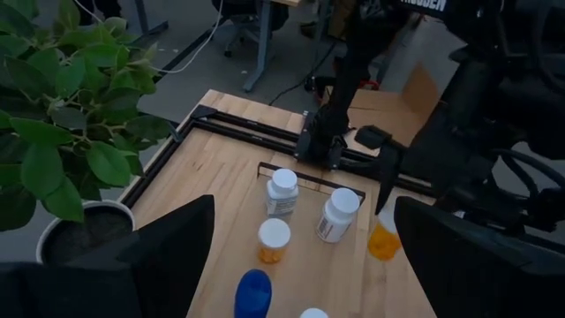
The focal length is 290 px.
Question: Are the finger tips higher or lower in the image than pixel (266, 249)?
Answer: higher

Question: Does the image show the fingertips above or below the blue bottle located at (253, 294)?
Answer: above

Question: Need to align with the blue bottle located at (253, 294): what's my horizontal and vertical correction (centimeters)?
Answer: left 4.5 and down 19.4

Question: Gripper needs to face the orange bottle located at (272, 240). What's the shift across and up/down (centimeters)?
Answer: left 2.8 and down 18.2

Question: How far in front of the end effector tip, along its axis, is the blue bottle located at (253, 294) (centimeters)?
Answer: 15.3

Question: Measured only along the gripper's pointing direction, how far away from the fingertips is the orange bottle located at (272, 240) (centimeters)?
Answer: 23.7

